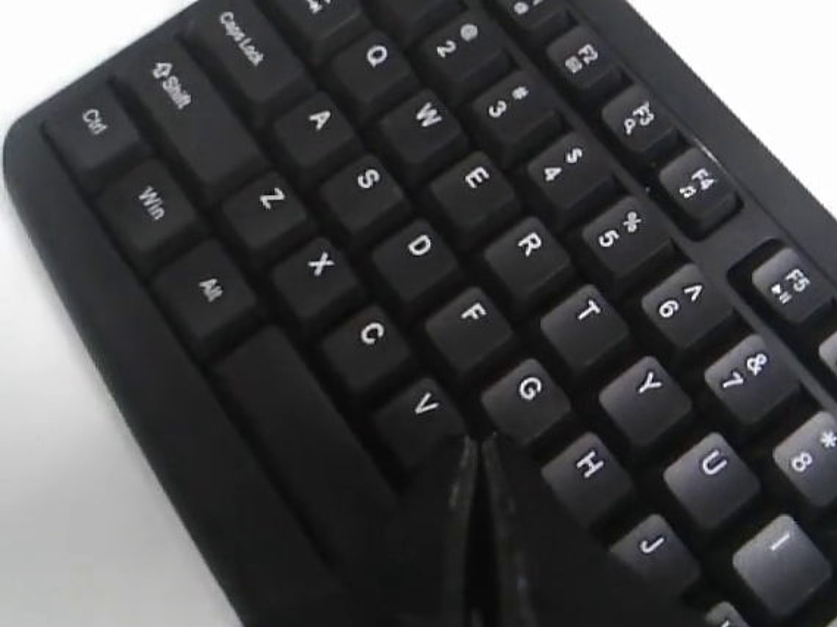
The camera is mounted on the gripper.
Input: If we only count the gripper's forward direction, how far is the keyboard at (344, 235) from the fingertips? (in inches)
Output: 2.0 inches
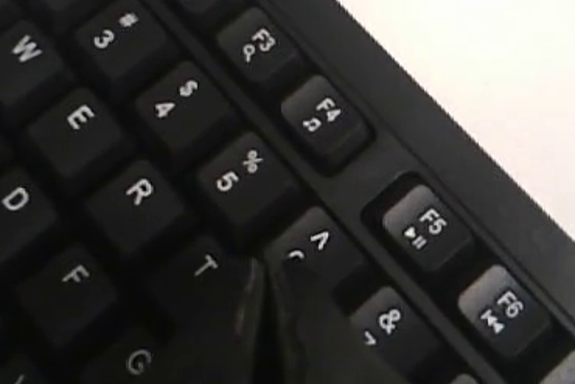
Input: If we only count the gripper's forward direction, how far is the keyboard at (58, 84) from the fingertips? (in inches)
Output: 1.7 inches
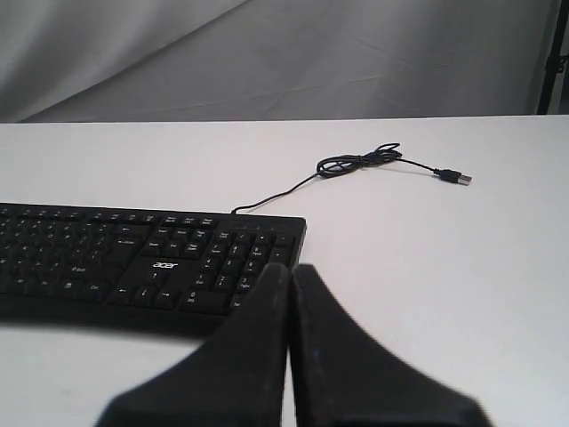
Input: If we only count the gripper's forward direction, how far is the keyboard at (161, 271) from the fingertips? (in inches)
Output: 9.2 inches
